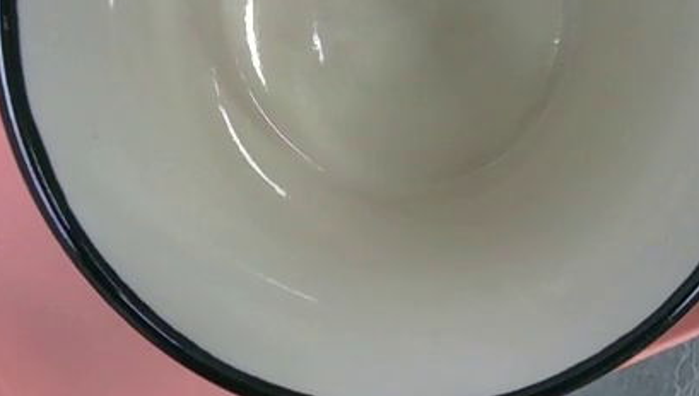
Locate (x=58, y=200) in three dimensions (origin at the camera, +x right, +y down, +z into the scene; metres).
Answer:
(-0.032, 0.001, 0.086)

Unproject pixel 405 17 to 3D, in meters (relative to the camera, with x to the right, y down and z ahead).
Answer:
(0.011, -0.035, 0.147)

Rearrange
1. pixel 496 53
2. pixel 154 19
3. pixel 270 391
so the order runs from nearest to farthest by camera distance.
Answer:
pixel 270 391 → pixel 154 19 → pixel 496 53

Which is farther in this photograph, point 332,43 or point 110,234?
point 332,43

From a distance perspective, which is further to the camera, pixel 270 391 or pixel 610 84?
pixel 610 84

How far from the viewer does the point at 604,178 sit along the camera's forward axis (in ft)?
0.336

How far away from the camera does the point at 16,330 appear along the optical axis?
0.654ft

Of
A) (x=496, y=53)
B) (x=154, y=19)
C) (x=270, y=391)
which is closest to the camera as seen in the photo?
(x=270, y=391)

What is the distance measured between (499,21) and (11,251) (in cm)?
13.3

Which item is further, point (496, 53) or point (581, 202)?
point (496, 53)

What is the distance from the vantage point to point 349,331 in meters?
0.095

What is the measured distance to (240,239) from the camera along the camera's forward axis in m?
0.104

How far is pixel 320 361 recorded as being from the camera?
0.090m

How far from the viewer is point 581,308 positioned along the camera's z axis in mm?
90

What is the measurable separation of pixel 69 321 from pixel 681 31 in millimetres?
165

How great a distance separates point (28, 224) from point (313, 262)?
11.3 centimetres

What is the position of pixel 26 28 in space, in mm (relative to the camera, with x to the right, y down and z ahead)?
(-35, -18, 86)

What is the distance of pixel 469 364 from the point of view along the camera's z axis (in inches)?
3.48

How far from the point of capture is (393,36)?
0.147 m

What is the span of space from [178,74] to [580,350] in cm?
6.8

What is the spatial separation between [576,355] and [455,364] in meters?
0.015

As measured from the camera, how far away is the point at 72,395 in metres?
0.204

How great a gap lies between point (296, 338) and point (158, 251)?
0.020 metres
